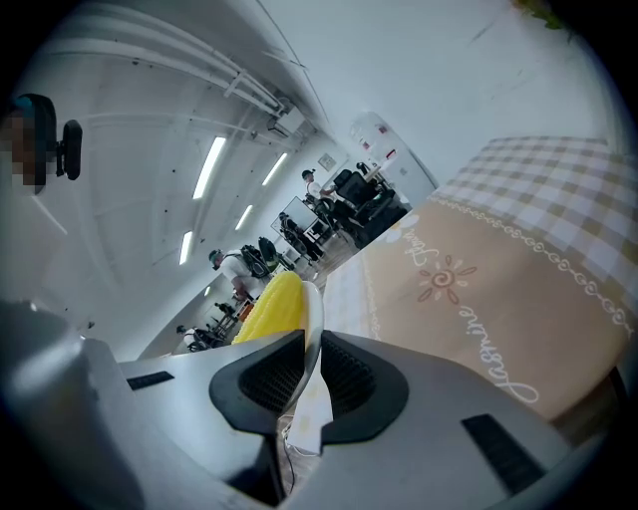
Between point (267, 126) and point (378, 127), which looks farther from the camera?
point (267, 126)

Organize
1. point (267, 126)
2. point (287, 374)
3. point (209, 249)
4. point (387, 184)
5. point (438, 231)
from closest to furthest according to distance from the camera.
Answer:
point (287, 374) → point (438, 231) → point (387, 184) → point (267, 126) → point (209, 249)

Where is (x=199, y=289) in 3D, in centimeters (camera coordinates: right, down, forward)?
(-346.6, 101.6, 376.7)

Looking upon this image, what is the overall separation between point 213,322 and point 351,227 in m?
5.001

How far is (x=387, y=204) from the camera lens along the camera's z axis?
116.7 cm

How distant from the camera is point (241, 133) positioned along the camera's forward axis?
2.472 m

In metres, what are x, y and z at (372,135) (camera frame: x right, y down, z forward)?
(0.481, -1.019, 1.029)

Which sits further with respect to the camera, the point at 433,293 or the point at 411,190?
the point at 411,190

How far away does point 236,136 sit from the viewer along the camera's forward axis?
8.002ft

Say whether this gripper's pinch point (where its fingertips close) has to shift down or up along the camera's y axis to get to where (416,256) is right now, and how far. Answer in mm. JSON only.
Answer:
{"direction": "up", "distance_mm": 51}

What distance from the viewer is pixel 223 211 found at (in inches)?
168.95

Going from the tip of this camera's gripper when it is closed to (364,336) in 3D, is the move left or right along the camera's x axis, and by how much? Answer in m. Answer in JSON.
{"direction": "right", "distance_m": 0.105}

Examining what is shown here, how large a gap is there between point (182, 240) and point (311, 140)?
464.7 centimetres

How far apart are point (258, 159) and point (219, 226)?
2.529 m

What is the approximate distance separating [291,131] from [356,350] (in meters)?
4.163

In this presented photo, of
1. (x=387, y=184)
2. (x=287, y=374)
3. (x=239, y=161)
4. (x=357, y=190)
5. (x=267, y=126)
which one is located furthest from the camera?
(x=239, y=161)

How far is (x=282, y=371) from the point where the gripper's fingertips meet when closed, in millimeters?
37

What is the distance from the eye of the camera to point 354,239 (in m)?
1.451

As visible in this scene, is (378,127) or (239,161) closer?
(378,127)

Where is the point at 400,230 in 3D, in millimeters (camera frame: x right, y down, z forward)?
(274, -81, 444)

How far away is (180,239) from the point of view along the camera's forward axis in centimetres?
333.1

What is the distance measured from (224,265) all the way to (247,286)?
34.9 centimetres

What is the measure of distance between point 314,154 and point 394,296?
17.064 feet

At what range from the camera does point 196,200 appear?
9.748 feet

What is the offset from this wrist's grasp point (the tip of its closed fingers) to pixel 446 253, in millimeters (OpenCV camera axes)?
(266, -57, 136)

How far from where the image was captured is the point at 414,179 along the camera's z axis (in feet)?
3.529

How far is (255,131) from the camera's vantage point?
6.990 feet
